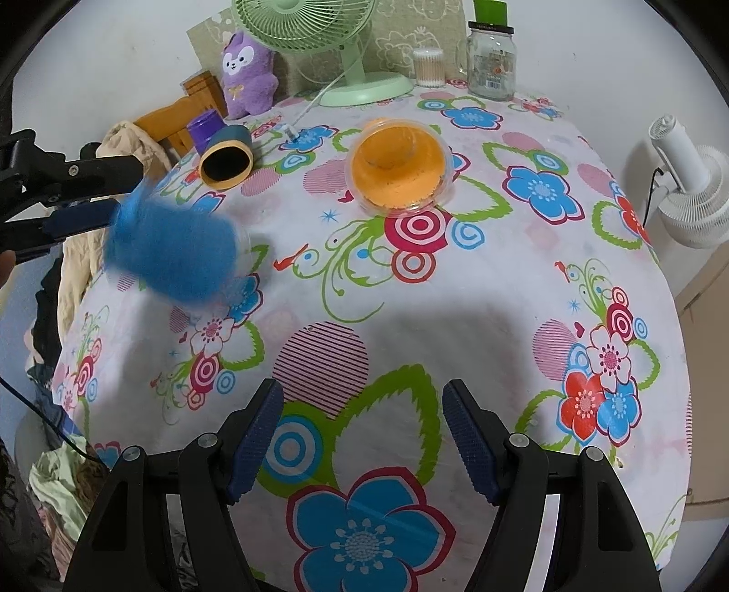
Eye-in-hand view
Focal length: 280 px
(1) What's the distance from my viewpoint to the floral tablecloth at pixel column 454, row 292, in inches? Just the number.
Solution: 6.5
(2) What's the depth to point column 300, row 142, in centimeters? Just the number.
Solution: 31.1
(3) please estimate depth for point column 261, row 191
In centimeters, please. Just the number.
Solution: 26.3
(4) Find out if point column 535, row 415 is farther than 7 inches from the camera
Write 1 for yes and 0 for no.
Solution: 0
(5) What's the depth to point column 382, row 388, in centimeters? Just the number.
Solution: 14.5
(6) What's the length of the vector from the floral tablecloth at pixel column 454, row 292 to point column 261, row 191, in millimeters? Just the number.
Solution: 222
